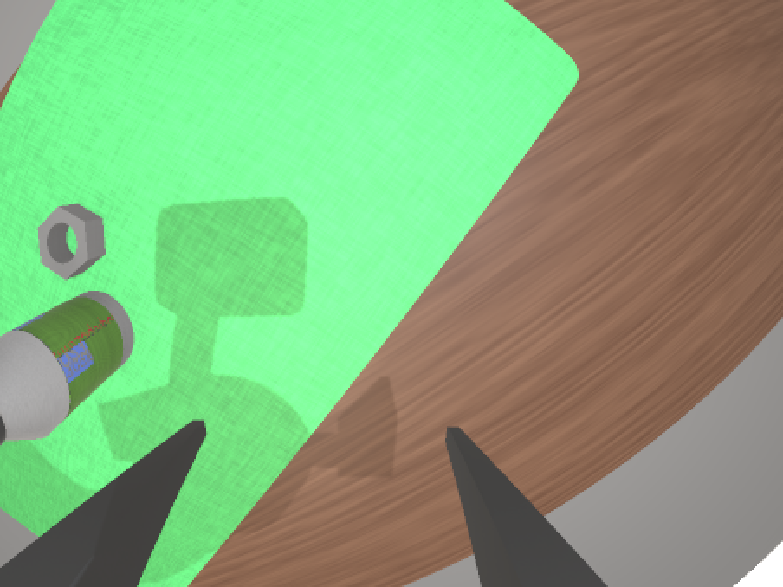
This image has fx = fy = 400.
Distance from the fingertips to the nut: 20.5 centimetres.
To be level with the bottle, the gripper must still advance 1.2 centimetres.
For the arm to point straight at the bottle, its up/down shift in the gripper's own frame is 1.3 centimetres up.
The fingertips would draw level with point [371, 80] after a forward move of 9.9 centimetres.
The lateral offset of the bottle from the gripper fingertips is 13.0 centimetres to the left.
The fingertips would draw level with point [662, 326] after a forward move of 11.1 centimetres.
